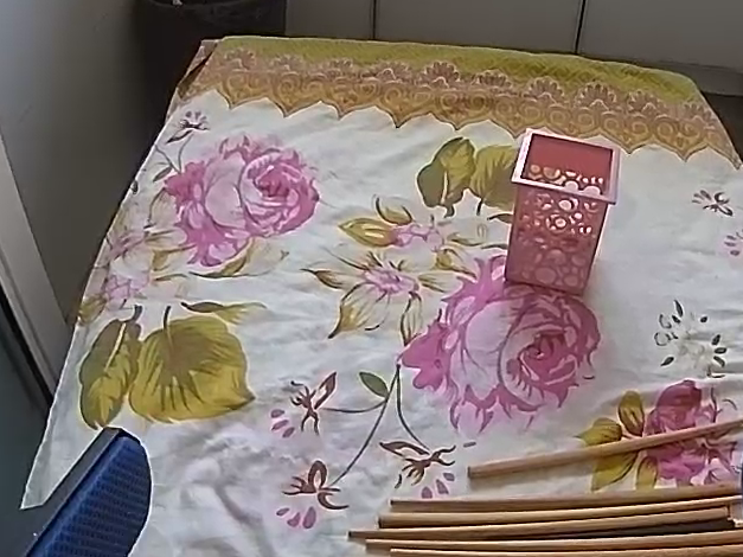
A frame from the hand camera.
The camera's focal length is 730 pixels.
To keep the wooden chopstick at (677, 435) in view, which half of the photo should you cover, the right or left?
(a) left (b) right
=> (a)
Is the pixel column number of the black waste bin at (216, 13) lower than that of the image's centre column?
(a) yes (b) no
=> (a)
